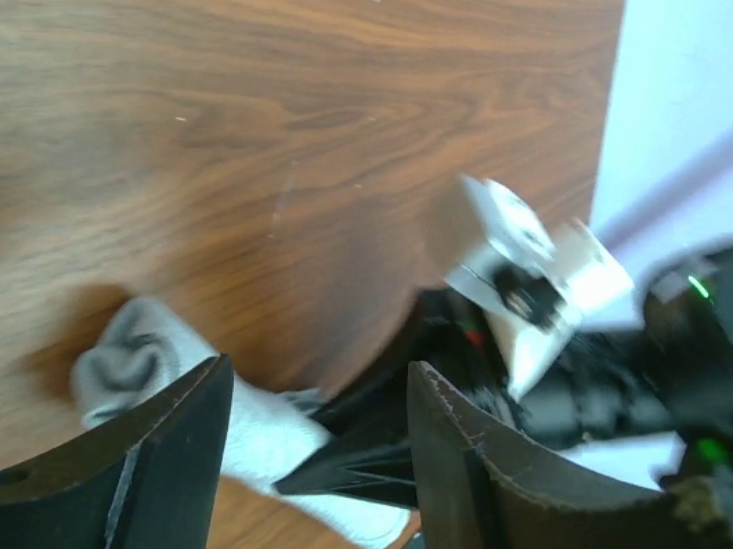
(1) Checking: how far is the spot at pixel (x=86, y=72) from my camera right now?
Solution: 177 mm
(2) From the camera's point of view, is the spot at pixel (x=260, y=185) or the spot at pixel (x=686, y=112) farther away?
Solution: the spot at pixel (x=686, y=112)
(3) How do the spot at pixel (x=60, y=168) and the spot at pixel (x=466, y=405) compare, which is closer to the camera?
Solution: the spot at pixel (x=466, y=405)
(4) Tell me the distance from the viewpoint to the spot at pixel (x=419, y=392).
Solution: 124 mm
